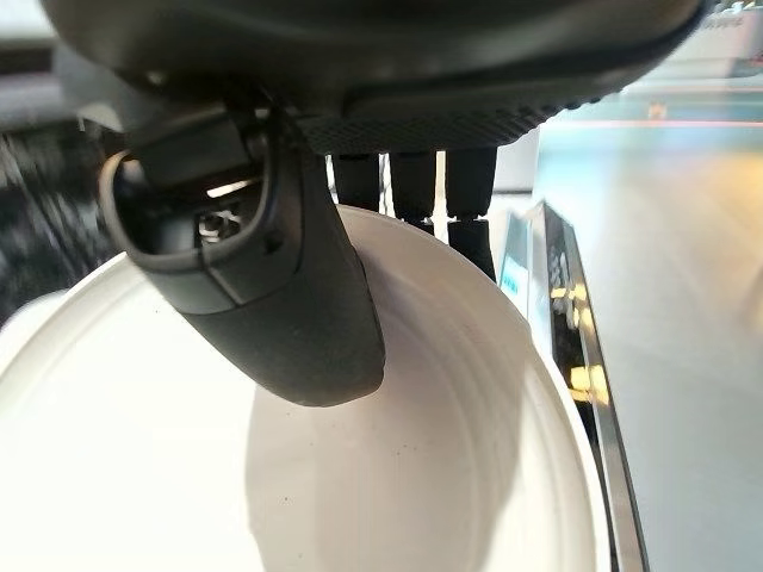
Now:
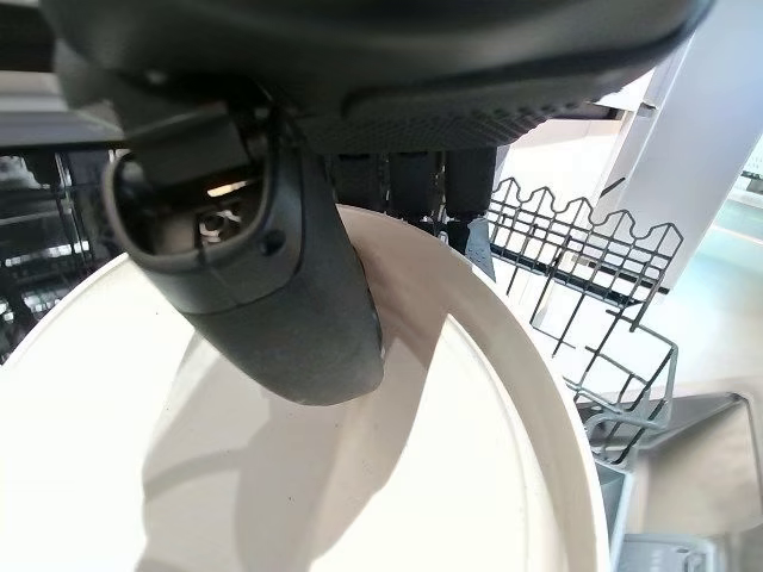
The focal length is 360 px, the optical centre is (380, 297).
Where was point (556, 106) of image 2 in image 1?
on the gripper
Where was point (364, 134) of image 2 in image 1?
on the gripper
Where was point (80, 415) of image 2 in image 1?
out of view
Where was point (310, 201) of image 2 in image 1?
on the gripper
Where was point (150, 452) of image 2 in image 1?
out of view
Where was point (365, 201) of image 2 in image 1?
moved
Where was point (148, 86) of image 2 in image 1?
on the gripper
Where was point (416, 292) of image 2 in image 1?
moved
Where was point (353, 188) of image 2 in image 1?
moved
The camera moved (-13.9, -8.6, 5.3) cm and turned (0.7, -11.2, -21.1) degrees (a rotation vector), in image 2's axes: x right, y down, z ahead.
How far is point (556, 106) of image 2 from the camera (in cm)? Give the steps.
Match in image 1: it moves with the camera, so can't triangulate
Depth ≈ 5.9 cm
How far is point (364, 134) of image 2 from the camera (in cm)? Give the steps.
Match in image 1: it moves with the camera, so can't triangulate
Depth ≈ 6.4 cm
